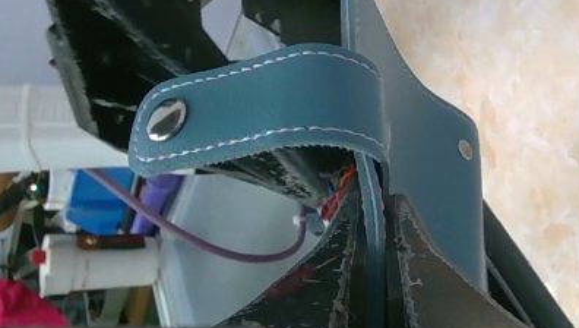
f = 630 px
The surface at column 319, row 306 closer than the surface at column 516, row 104?
Options: Yes | No
Yes

In this image, which is closer: the surface at column 320, row 189 or the surface at column 183, row 252?
Options: the surface at column 183, row 252 | the surface at column 320, row 189
the surface at column 320, row 189

Order the surface at column 255, row 290 and the surface at column 21, row 92 by distance to the camera: which is closest?
Options: the surface at column 21, row 92 | the surface at column 255, row 290
the surface at column 21, row 92

So how far is the surface at column 320, row 189 from the surface at column 540, row 207?
Options: 0.11 metres | 0.05 metres | 0.23 metres | 0.49 metres
0.23 metres

Can you measure the surface at column 319, row 306 to the surface at column 255, row 290?
Options: 1.96 metres | 0.67 metres | 1.14 metres | 3.34 metres
0.67 metres

How far is the surface at column 516, row 104 from the surface at column 21, row 92?
Options: 0.23 metres | 0.15 metres | 0.51 metres | 0.34 metres
0.34 metres

Camera-to-surface at column 540, row 207 range?
Options: 0.78 metres | 0.38 metres | 0.18 metres
0.38 metres

